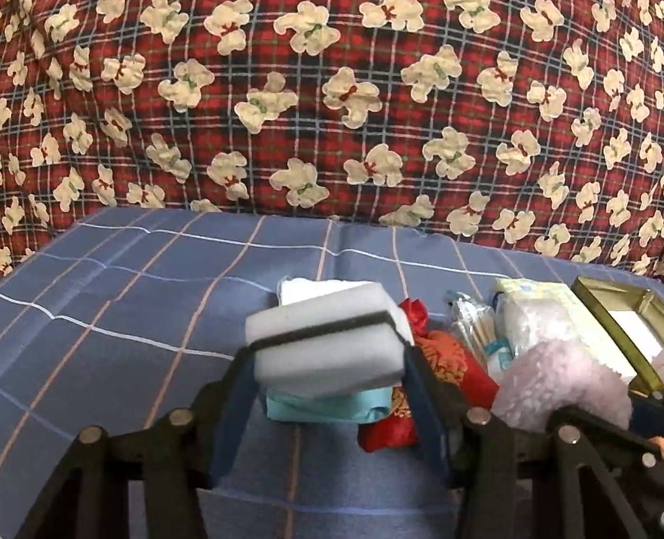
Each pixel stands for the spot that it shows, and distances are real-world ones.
- I'm wondering how far the spot at (495, 380) is from the spot at (111, 329). Roughly is fine.
- roughly 278 mm
- Where along the depth axis is the spot at (545, 170), counting from the camera? Roughly is fine.
- roughly 397 mm
- What's the distance from my viewpoint to the spot at (476, 461)? Roughly is fine.
- roughly 62 mm
- Which one is farther, camera-wise: the spot at (347, 209) or the spot at (495, 380)?
- the spot at (347, 209)
- How far is the spot at (205, 443) from where the picture was taken? Roughly is fine.
- roughly 68 mm
